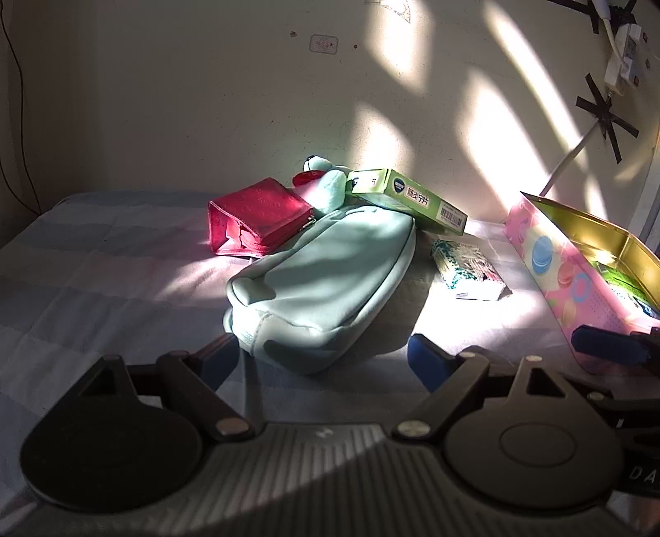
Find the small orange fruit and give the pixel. I can't spot any small orange fruit.
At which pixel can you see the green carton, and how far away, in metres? 406,200, 0.284 m
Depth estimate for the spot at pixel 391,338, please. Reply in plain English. In camera coordinates, the spot at pixel 391,338 has a depth of 0.218 m.
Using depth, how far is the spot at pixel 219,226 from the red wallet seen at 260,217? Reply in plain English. The 3D distance between the spot at pixel 219,226 and the red wallet seen at 260,217 comes to 0.040 m.
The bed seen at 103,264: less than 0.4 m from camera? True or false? true
